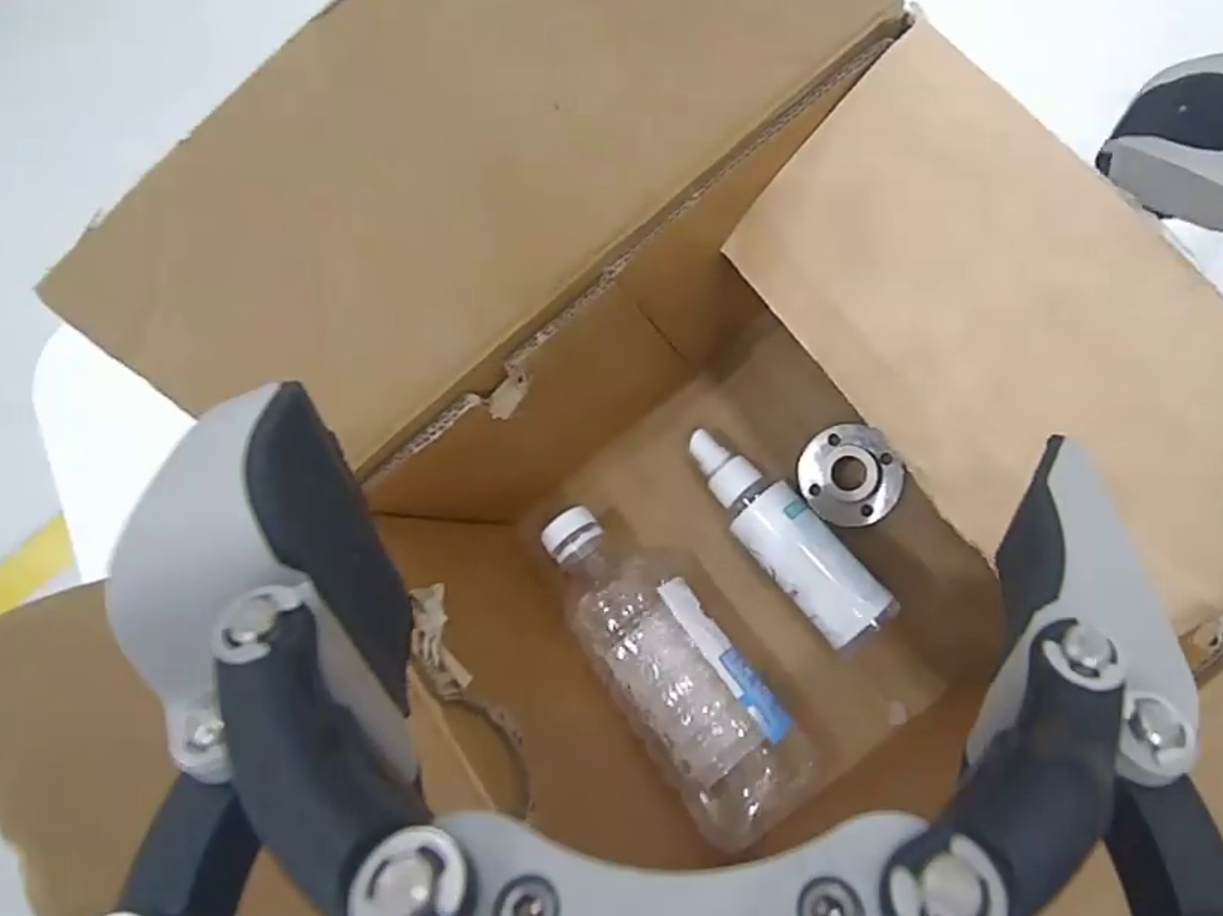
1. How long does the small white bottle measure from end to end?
5.4in end to end.
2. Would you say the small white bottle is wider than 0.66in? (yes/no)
yes
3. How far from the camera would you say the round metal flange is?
The round metal flange sits about 15.0in away.
